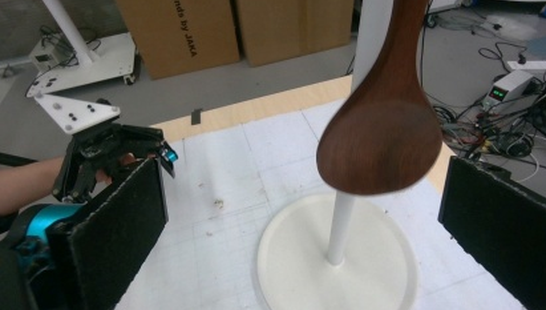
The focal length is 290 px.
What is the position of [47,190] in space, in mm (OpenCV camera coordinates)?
(-346, 55, 436)

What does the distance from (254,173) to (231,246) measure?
5.32 inches

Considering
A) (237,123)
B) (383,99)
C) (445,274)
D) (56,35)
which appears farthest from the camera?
(56,35)

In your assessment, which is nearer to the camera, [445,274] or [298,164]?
[445,274]

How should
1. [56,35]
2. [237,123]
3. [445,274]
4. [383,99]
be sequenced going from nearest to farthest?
1. [383,99]
2. [445,274]
3. [237,123]
4. [56,35]

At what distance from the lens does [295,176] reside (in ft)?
1.619

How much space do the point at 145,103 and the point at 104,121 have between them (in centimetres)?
150.1

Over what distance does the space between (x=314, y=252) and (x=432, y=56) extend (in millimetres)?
1811

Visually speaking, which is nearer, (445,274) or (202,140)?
(445,274)

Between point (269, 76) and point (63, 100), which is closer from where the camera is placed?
point (63, 100)

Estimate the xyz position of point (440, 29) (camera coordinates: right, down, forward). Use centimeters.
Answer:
(113.7, -84.9, 195.7)

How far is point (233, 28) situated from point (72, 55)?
1.191 metres

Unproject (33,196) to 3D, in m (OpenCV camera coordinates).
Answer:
(-0.365, 0.063, 0.434)

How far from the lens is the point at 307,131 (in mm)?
562

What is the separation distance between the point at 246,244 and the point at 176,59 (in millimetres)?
1675

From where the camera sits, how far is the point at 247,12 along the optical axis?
1.628 m

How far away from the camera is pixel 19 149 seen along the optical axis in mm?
1554

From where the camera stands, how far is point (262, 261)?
0.387 meters

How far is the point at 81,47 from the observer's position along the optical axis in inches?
74.20

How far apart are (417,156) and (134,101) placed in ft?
6.032

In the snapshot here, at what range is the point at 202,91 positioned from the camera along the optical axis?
1.751 m

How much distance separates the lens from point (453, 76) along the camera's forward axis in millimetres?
1617

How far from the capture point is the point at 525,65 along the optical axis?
156.3cm
